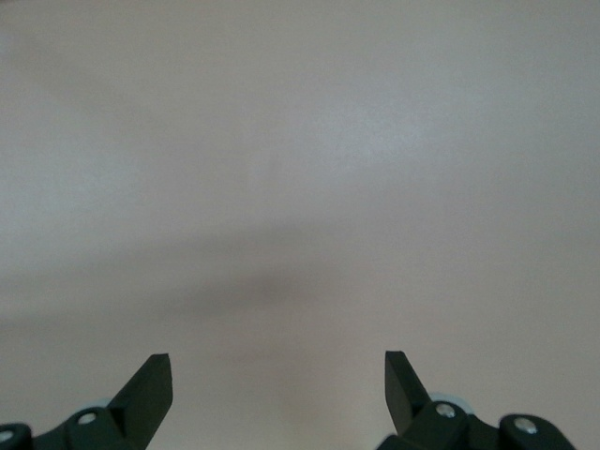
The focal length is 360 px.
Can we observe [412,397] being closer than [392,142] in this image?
Yes

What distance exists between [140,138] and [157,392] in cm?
55.5

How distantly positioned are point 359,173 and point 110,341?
21.22 inches

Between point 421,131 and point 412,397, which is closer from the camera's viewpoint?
point 412,397

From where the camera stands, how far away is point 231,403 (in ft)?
2.17

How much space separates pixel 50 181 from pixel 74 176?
0.152ft

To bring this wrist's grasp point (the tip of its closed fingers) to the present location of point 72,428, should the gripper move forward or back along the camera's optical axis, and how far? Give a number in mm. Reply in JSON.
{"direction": "back", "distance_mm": 64}

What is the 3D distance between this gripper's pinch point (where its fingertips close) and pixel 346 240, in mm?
449

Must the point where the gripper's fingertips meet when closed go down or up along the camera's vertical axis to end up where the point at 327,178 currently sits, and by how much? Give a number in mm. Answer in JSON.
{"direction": "up", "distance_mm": 138}

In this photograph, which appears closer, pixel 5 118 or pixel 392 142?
pixel 392 142

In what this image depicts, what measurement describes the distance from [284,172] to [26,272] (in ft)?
1.65

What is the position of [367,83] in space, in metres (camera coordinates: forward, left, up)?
(0.565, -0.101, 0.223)

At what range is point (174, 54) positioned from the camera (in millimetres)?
578

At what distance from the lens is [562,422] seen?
623mm

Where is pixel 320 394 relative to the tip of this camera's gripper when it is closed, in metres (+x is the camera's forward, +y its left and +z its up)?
(0.482, -0.042, -0.240)

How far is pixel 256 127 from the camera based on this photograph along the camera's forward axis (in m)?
0.59

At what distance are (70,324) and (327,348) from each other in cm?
47.2

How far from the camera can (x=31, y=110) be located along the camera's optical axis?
607 mm

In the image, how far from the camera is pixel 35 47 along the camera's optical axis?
59.2cm

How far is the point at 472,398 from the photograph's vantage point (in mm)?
628

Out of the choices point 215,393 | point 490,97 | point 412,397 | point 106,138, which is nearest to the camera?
point 412,397

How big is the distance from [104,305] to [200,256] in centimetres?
20.4

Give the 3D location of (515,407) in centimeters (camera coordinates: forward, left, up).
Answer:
(62.4, -37.0, -31.5)

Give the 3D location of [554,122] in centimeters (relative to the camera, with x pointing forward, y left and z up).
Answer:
(55.3, -38.8, 16.0)

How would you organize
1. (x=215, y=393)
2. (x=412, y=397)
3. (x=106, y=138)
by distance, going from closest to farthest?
(x=412, y=397) < (x=106, y=138) < (x=215, y=393)

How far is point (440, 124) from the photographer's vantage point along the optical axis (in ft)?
1.86

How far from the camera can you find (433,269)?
1.968 ft
